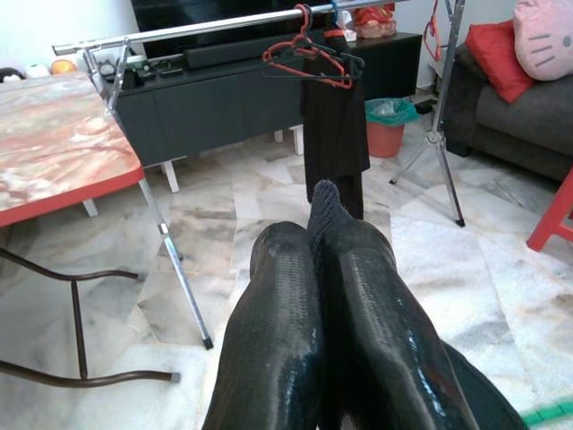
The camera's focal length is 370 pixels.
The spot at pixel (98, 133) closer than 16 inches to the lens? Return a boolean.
False
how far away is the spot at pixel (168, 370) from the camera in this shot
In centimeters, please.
100.3 centimeters.
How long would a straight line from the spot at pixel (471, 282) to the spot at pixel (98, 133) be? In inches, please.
46.0 inches.
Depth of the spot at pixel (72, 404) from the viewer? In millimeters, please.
935 millimeters.
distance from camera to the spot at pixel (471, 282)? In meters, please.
1.202 meters.
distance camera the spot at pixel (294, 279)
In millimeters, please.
67 millimeters.
